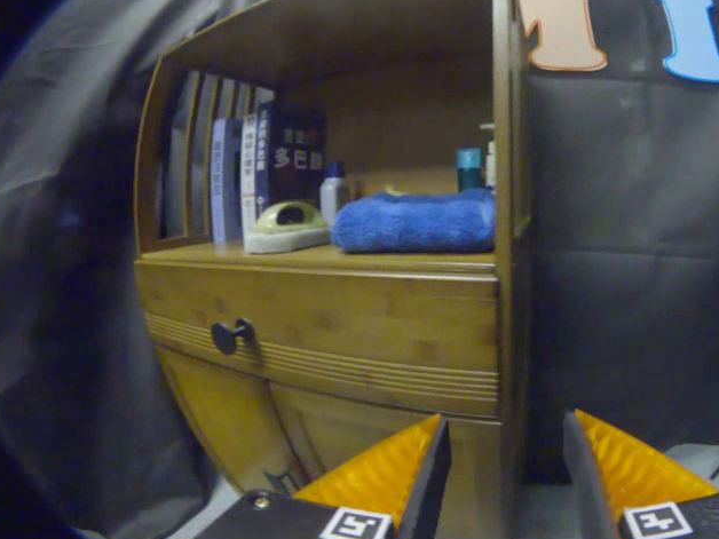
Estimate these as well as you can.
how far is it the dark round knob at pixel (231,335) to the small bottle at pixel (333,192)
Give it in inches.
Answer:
14.7
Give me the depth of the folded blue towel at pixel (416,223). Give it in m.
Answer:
0.341
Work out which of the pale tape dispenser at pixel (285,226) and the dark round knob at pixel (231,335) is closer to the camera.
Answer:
dark round knob
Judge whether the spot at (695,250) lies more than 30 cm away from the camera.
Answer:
Yes.
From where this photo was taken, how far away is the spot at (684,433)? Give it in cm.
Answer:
59.4
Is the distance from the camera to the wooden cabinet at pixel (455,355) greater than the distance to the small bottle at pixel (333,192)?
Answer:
No.
